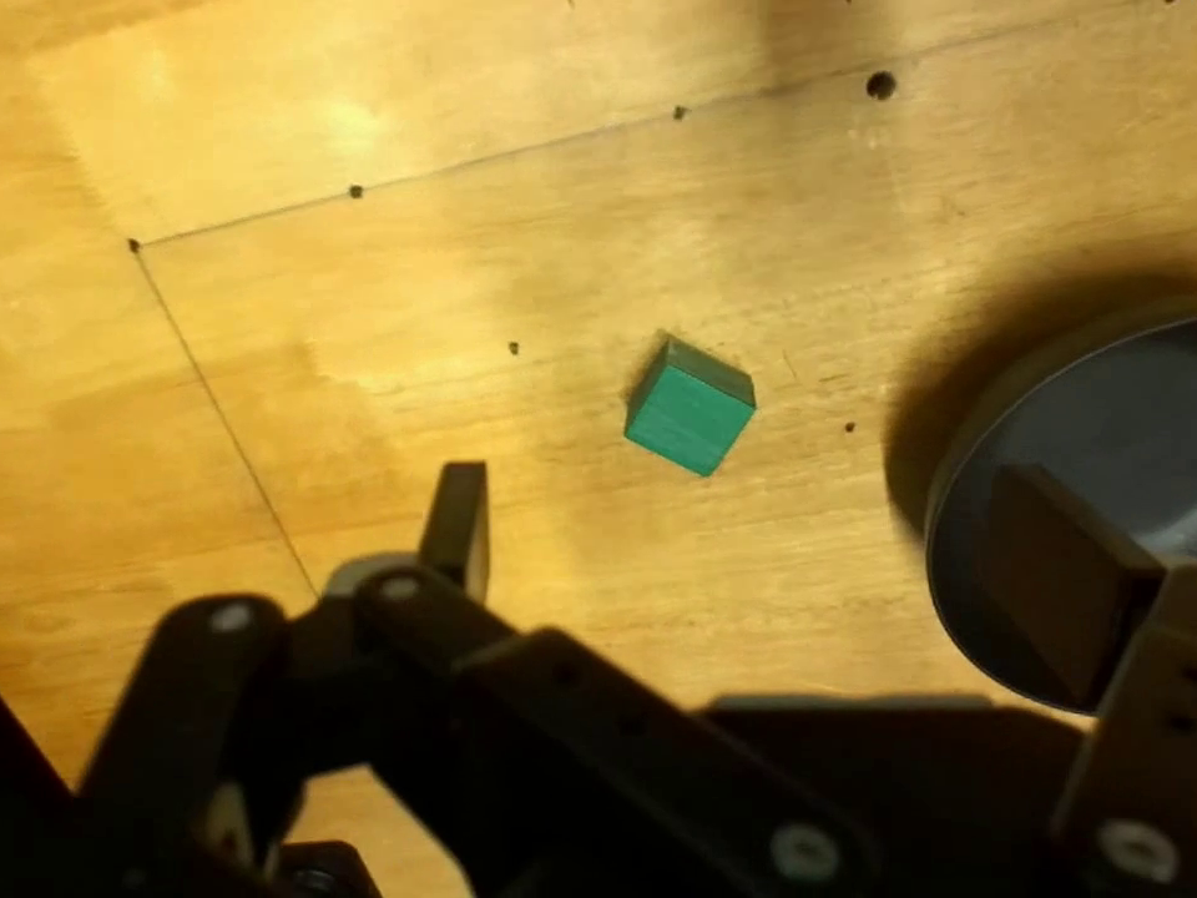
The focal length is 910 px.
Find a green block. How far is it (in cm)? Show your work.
Pixel: (691, 403)
Edge pixels: (640, 383), (738, 432)
Size in pixels = √((738 - 640)² + (432 - 383)²) = 110 px
Real size ≈ 4.7 cm
Distance = focal length × real size / size in pixels = 910 × 4.7 / 110 = 38.9 cm
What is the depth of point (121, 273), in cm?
42.2
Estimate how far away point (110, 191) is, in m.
0.404
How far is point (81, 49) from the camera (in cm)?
37.7
